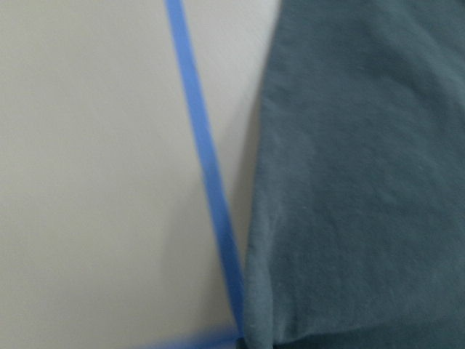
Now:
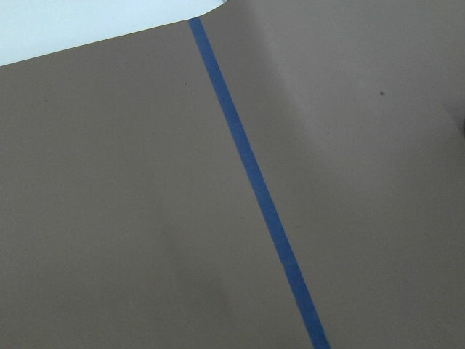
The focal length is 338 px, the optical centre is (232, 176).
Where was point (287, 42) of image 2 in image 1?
out of view
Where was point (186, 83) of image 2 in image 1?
out of view
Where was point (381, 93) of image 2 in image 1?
out of view
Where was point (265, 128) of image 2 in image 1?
out of view
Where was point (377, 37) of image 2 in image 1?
out of view
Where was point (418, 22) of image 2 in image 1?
out of view
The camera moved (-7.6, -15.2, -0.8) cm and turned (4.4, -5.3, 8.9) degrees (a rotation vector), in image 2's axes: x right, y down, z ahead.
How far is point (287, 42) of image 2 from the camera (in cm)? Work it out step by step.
Same point in image 1: out of view, so can't triangulate
Depth: about 28.1 cm
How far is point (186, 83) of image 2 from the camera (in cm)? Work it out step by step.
Same point in image 1: out of view, so can't triangulate
Depth: about 26.6 cm
